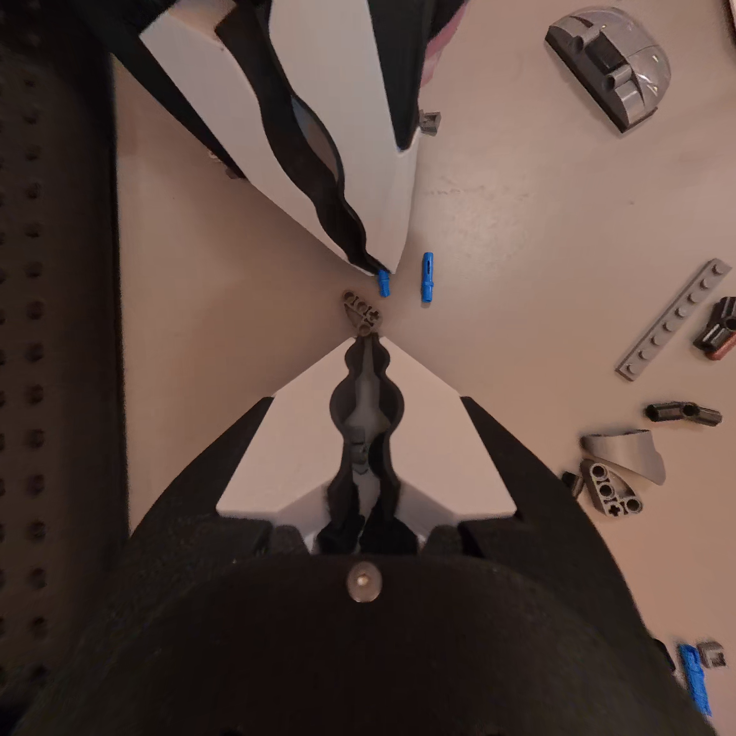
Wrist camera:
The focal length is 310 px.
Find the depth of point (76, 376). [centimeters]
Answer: 15.7 centimeters.
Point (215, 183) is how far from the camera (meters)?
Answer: 0.175 meters.
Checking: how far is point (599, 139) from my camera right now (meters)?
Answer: 0.150 meters.
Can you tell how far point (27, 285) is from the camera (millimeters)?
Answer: 160 millimeters.
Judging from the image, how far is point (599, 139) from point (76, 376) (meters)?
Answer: 0.285 meters.
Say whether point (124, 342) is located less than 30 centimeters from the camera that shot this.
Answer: Yes.
